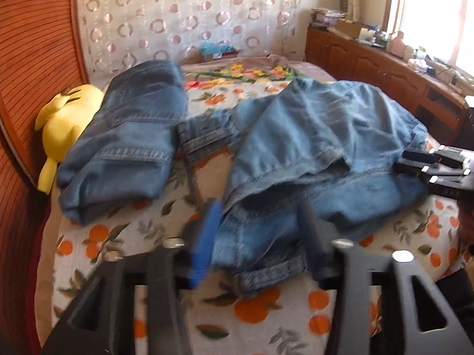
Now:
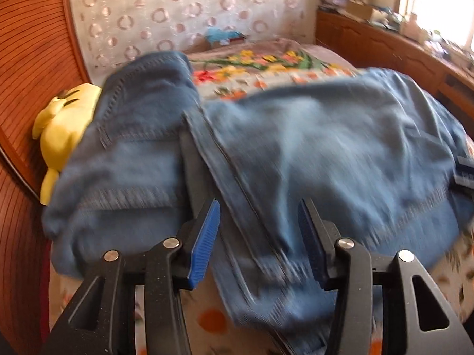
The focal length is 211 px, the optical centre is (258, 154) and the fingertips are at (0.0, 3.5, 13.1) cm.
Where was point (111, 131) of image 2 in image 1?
[118, 114]
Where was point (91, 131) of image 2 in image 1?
[100, 116]
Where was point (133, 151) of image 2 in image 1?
[135, 127]
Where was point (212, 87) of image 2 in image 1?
[200, 92]
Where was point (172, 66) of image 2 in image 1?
[168, 71]
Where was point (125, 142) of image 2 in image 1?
[129, 121]
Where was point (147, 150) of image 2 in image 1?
[146, 126]
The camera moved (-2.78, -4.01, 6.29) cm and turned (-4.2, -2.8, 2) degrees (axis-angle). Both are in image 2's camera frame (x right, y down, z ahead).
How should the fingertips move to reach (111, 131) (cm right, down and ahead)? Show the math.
Same point in image 1: (118, 114)
Lens distortion: too large to triangulate
Depth ~ 17.4 cm
Right of the camera ~ -14.8 cm
Down from the camera ~ -2.3 cm
Offset = (right, down, depth) - fingertips = (-14.8, -2.3, 17.4) - (0.0, 3.5, 13.1) = (-14.8, -5.8, 4.3) cm
Is that point where the fingertips would close? no
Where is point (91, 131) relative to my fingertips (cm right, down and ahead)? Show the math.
Same point in image 1: (100, 116)
Lens distortion: too large to triangulate
Depth ~ 19.2 cm
Right of the camera ~ -19.9 cm
Down from the camera ~ -2.6 cm
Offset = (right, down, depth) - fingertips = (-19.9, -2.6, 19.2) - (0.0, 3.5, 13.1) = (-19.9, -6.1, 6.1) cm
Is that point where the fingertips would close? no
